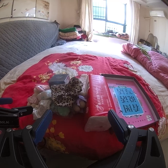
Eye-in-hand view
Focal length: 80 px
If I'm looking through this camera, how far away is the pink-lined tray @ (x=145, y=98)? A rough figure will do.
30cm

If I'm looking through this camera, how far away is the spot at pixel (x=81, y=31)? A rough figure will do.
220cm

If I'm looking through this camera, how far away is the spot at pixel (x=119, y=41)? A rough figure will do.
251cm

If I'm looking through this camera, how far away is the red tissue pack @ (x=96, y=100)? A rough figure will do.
20cm

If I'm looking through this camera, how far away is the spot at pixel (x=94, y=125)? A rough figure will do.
18cm

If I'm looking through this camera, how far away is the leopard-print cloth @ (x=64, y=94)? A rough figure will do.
23cm

